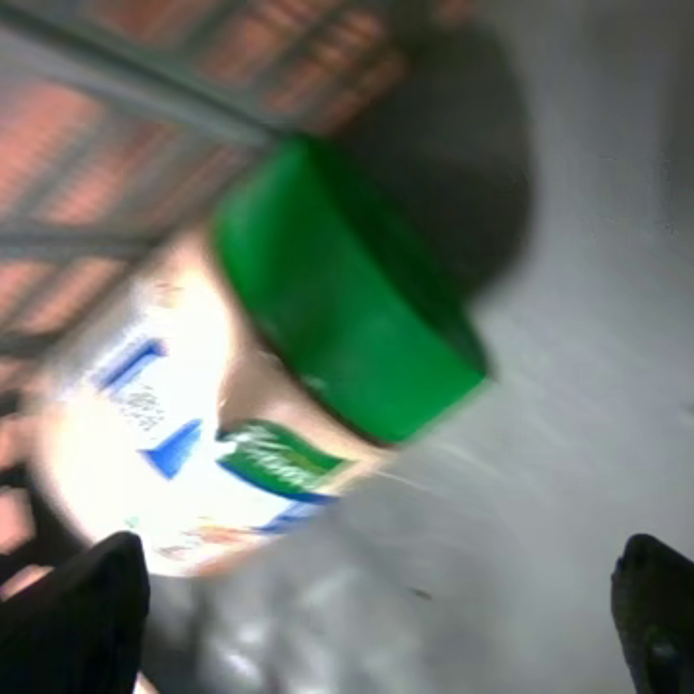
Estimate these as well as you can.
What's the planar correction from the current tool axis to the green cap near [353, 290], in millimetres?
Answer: left 3 millimetres / up 34 millimetres
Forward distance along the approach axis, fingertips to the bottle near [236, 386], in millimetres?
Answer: about 26 millimetres
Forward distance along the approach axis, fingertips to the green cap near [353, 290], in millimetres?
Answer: about 30 millimetres
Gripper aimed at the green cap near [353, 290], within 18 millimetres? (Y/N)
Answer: N
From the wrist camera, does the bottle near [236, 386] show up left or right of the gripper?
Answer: left
